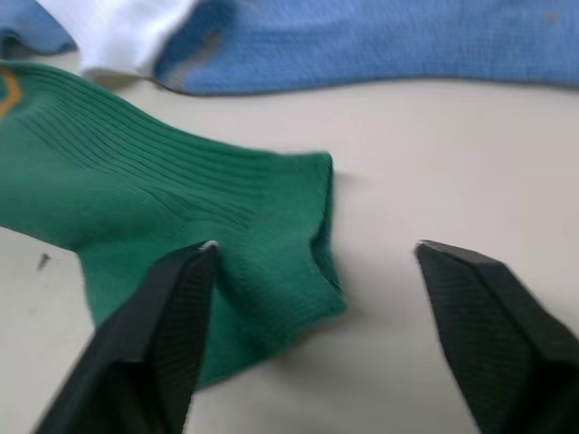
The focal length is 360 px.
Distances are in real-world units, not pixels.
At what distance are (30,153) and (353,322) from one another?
147 millimetres

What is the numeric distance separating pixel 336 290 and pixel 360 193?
3.8cm

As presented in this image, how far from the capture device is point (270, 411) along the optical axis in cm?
8.6

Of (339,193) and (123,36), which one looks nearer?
(339,193)

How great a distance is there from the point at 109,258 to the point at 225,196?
4.6 centimetres

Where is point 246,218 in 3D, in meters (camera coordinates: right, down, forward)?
(-0.015, 0.001, 0.120)

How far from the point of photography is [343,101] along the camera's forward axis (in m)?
0.149

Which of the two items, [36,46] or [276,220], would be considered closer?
[276,220]

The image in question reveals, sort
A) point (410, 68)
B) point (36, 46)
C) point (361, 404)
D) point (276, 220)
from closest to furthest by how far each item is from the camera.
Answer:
1. point (361, 404)
2. point (276, 220)
3. point (410, 68)
4. point (36, 46)

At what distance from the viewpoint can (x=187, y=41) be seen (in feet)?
0.548

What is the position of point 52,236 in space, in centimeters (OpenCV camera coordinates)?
(-8.8, 0.8, 13.0)

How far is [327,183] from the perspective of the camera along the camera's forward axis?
12.3cm

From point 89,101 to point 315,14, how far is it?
0.362ft

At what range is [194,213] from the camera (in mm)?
123

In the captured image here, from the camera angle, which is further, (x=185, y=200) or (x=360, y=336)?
(x=185, y=200)

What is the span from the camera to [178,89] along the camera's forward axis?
165 millimetres

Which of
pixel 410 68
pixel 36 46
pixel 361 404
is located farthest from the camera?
pixel 36 46

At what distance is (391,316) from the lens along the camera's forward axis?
0.319 feet

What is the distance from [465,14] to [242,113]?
0.102 metres

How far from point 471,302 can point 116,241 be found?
0.369 feet

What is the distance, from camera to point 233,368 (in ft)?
0.305

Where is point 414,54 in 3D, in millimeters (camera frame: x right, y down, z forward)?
(53, -67, 149)

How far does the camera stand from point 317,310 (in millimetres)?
97
